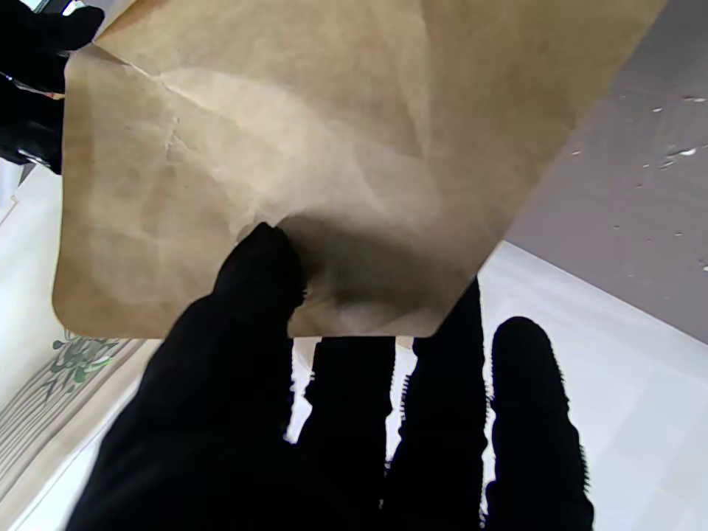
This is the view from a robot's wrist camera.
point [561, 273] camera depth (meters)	0.46
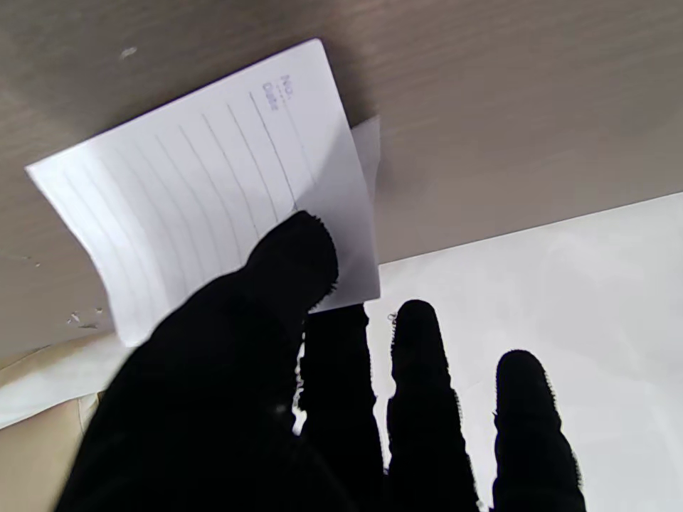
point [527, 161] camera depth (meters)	0.20
